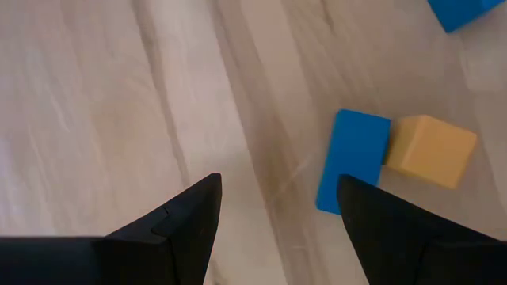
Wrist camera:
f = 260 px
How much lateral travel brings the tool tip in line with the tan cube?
7.9 centimeters right
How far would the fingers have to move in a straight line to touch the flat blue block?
Roughly 5.9 centimeters
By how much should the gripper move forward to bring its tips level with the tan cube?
Roughly 2.4 centimeters
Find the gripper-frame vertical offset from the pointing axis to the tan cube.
0.9 centimeters up
